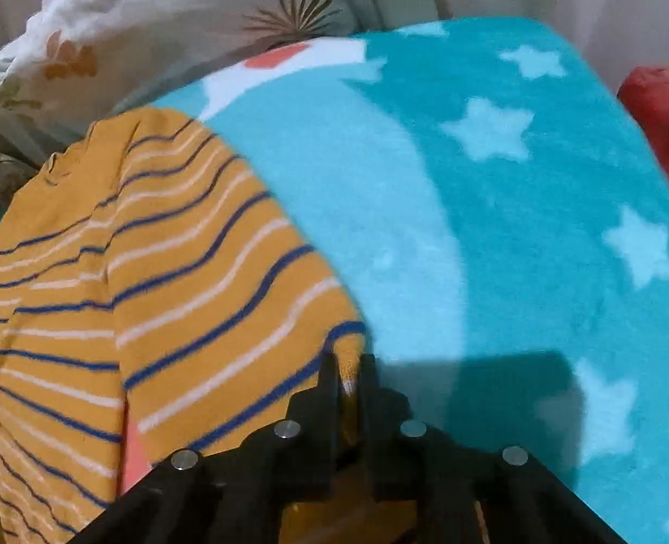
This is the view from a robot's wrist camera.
> What's the depth to the spot at pixel (552, 386)?
(A) 14 millimetres (B) 57 millimetres (C) 29 millimetres (D) 113 millimetres
(D) 113 millimetres
> Estimate, in the real 3D scene, the distance from the spot at pixel (587, 463) to the spot at pixel (204, 244).
(A) 109 millimetres (B) 220 millimetres
(B) 220 millimetres
> What's the distance from my viewpoint to the spot at pixel (590, 159)?
(A) 68 millimetres (B) 138 millimetres
(B) 138 millimetres
> The spot at pixel (204, 244) and the spot at pixel (587, 463): which is further from the camera?
(A) the spot at pixel (587, 463) (B) the spot at pixel (204, 244)
(B) the spot at pixel (204, 244)
> Next: the spot at pixel (229, 155) or the spot at pixel (593, 445), which is closer to the camera?
(A) the spot at pixel (593, 445) (B) the spot at pixel (229, 155)
(A) the spot at pixel (593, 445)
> Estimate depth: the spot at pixel (361, 29).
(A) 240 millimetres (B) 50 millimetres (C) 109 millimetres
(A) 240 millimetres
> So how far is the spot at pixel (361, 29) from the spot at pixel (552, 386)?
(A) 303 millimetres (B) 195 millimetres
(A) 303 millimetres
> Please estimate how far the spot at pixel (593, 445) lies from the spot at pixel (590, 159).
(A) 325 millimetres (B) 32 millimetres (C) 150 millimetres (D) 69 millimetres
(C) 150 millimetres
